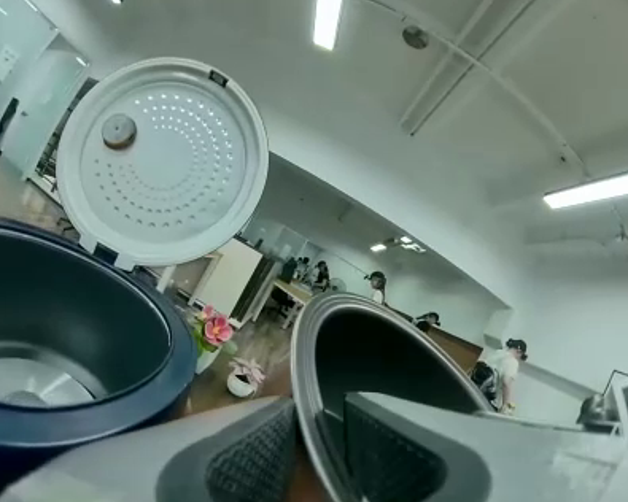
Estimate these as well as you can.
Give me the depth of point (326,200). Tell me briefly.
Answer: Roughly 14.8 ft.
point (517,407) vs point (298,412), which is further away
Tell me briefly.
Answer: point (517,407)
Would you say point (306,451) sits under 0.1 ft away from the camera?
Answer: no
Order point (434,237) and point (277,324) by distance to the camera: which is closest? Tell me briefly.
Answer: That would be point (434,237).
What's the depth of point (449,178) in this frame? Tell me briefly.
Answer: Depth: 9.6 ft.
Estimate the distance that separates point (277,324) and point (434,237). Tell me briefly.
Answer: About 8.9 ft apart.
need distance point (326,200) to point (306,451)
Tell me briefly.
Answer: Roughly 14.9 ft in a straight line.
